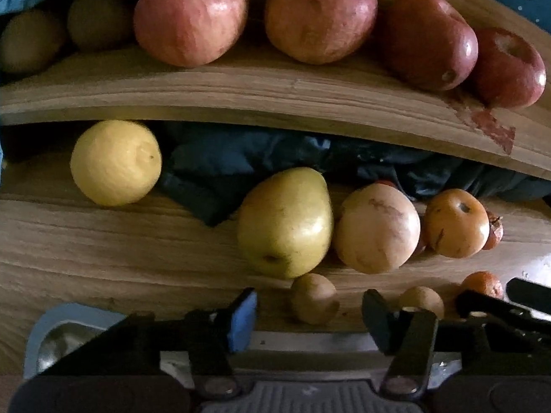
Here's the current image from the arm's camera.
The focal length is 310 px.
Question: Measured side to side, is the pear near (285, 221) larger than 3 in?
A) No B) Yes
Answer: A)

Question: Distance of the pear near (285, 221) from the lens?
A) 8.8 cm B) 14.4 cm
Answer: B)

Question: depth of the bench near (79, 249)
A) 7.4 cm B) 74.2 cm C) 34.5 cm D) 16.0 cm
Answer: D)

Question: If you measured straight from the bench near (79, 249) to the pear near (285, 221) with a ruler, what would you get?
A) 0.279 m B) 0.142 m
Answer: B)

